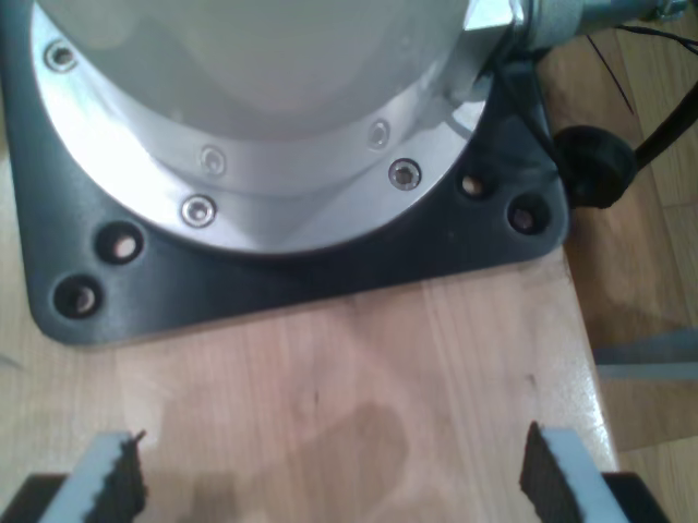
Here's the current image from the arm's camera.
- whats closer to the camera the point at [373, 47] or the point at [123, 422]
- That would be the point at [373, 47].
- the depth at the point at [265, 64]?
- The camera is 12 cm from the point at [265, 64].
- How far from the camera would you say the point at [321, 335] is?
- Roughly 18 cm from the viewpoint.
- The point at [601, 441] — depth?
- That's 18 cm.
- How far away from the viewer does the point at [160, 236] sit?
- The depth is 18 cm.
